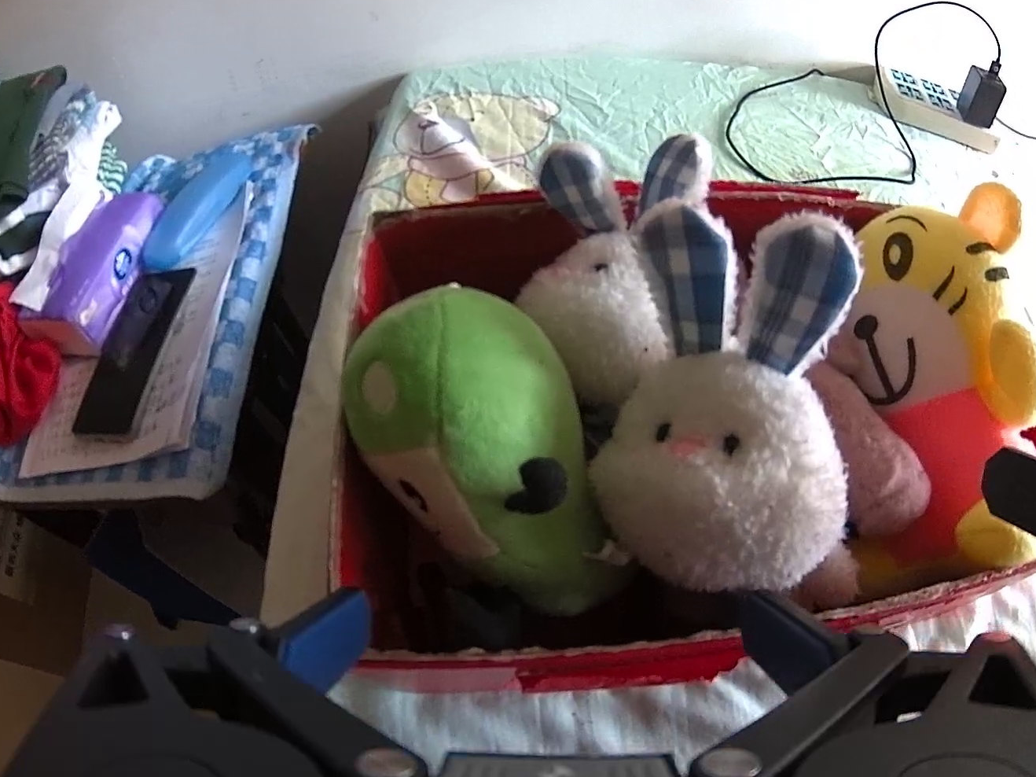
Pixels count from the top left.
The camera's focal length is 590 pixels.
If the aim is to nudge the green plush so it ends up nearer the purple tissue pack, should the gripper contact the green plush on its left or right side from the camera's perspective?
right
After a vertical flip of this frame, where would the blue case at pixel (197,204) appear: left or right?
left
